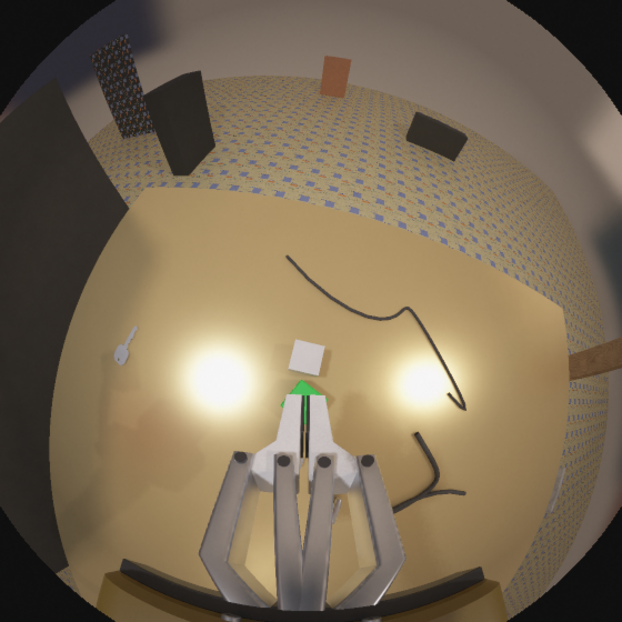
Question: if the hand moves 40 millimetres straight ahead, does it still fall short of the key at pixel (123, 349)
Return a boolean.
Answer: True

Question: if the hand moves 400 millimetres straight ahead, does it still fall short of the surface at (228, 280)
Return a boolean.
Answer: False

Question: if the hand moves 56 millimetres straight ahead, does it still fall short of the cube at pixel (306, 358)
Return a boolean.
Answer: True

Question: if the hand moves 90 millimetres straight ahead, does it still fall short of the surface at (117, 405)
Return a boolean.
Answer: False

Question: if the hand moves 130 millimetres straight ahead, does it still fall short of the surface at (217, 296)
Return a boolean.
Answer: True

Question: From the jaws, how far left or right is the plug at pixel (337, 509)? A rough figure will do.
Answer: 0.03 metres to the right.

